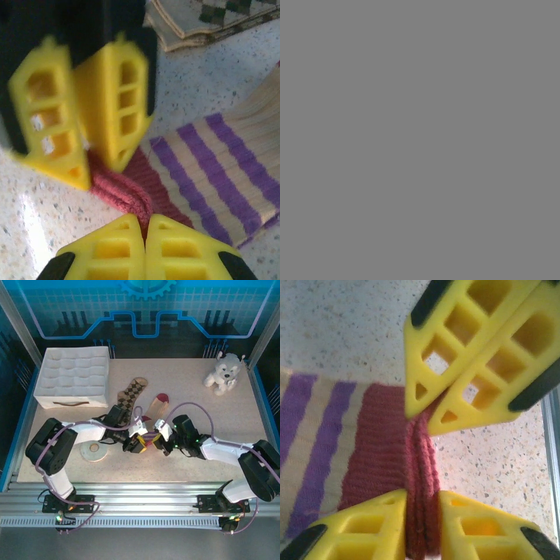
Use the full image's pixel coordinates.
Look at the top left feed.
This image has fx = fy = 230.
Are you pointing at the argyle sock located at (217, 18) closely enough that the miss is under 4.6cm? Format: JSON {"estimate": false}
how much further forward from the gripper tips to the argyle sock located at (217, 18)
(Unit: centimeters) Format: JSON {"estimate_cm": 16.2}
